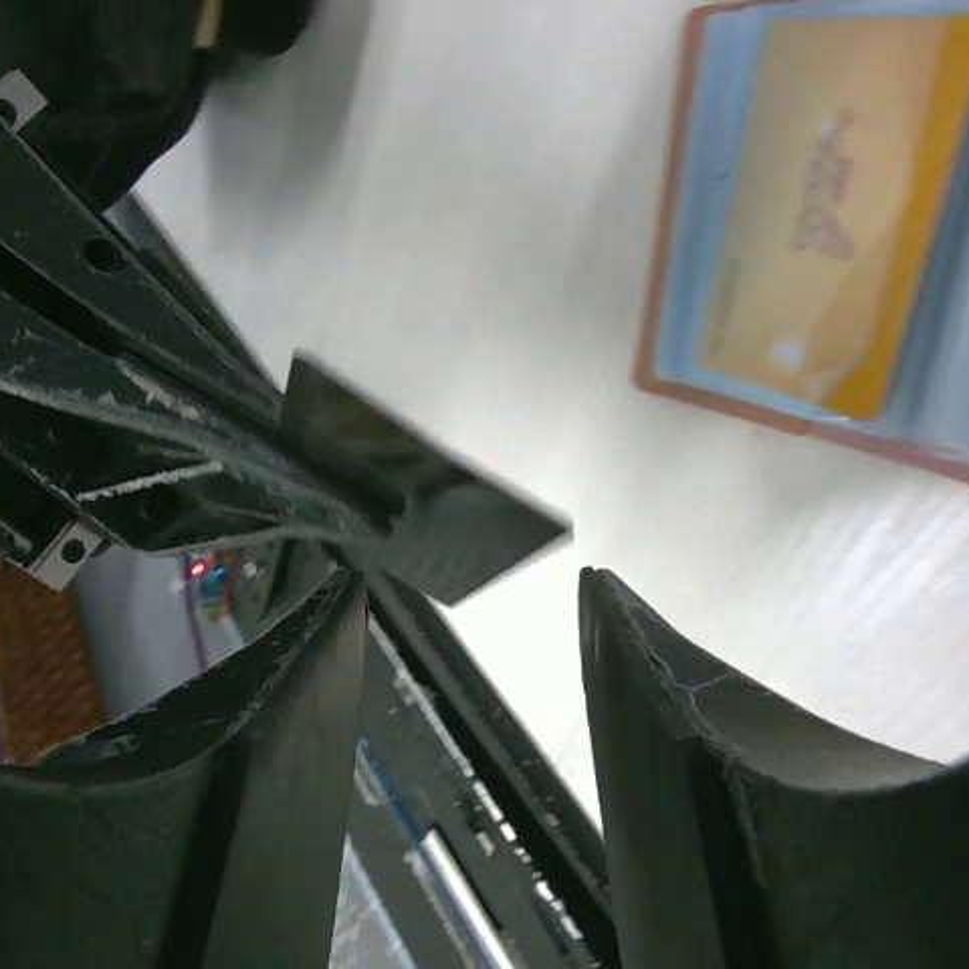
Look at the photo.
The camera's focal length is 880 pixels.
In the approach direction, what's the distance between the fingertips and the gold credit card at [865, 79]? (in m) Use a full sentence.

Looking down the gripper's axis, the fingertips are behind the gold credit card at [865, 79] by 0.111 metres.

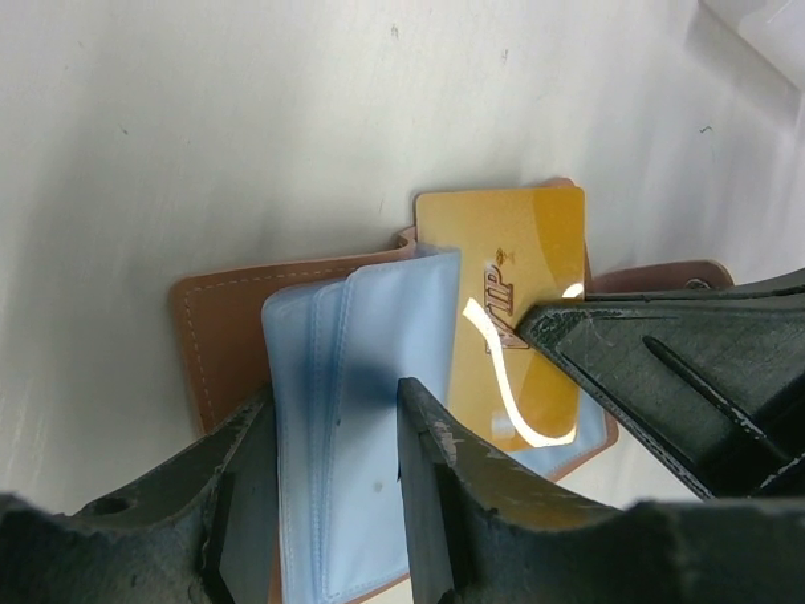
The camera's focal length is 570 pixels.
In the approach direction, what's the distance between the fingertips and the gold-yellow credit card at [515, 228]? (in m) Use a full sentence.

Looking down the gripper's axis, the fingertips are behind the gold-yellow credit card at [515, 228] by 0.056 metres.

